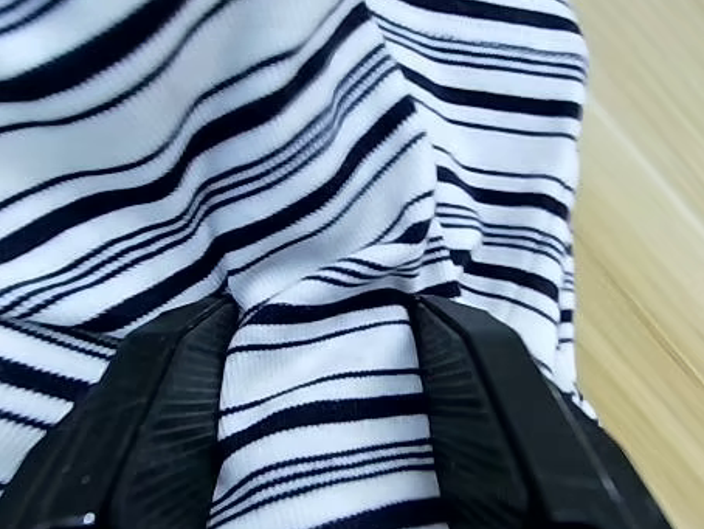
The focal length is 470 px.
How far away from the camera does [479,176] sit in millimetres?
113

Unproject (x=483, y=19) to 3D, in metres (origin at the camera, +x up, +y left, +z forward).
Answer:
(0.060, -0.032, 0.119)

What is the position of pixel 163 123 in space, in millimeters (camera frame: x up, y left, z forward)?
(24, 32, 79)

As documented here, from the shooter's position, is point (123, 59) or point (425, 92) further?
point (425, 92)

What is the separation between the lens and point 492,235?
0.361 ft

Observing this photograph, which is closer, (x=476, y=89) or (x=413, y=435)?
(x=413, y=435)

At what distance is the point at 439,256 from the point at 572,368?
46mm

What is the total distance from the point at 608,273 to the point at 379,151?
7.4cm

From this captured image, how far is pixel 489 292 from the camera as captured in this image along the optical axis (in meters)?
0.108

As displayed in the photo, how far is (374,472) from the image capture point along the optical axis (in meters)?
0.077

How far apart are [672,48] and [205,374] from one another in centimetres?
17.8

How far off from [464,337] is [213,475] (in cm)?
4.9

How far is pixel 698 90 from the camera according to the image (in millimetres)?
161

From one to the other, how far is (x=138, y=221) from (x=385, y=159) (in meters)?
0.050

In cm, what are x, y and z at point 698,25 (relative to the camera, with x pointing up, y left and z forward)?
(8.3, -12.0, 17.1)

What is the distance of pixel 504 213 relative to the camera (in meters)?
0.112

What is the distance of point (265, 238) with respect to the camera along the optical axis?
9.0cm

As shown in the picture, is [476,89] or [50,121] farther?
[476,89]

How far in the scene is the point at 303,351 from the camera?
87 mm

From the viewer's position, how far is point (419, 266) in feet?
0.309

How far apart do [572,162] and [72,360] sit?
11.6cm
